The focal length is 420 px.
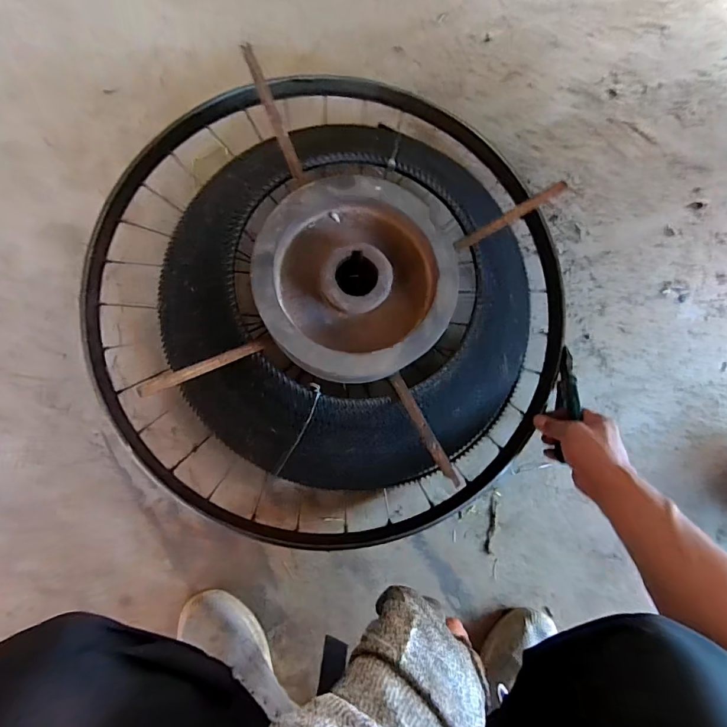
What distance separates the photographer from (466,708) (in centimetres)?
24.0

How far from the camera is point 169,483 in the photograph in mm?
520

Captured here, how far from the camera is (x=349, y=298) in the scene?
0.403 metres

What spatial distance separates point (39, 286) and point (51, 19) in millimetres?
417

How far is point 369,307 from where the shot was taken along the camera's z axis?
0.410 m

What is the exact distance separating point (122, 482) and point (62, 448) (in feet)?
0.297

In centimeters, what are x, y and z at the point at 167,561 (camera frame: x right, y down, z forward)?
(-26.6, 26.8, 57.1)

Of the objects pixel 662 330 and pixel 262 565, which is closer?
pixel 262 565

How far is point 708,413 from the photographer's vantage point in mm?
652

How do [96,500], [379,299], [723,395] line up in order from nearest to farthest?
[379,299] → [96,500] → [723,395]

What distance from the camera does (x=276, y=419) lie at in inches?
18.64

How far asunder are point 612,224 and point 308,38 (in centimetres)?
57.2

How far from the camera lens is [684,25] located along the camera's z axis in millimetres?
715

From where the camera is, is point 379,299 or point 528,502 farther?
point 528,502

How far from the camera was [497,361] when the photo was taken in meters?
0.511

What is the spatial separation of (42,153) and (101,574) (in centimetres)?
60.2

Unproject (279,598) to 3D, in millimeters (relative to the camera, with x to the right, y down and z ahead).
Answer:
(-116, 326, 584)

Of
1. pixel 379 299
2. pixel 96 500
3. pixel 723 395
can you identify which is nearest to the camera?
pixel 379 299

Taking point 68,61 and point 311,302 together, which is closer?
point 311,302

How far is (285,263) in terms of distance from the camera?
419 mm

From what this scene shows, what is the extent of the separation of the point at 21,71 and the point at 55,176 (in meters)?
0.175

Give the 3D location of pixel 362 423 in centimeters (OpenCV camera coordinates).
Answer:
(-0.2, 6.6, 46.0)

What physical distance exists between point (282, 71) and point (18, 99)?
388 millimetres
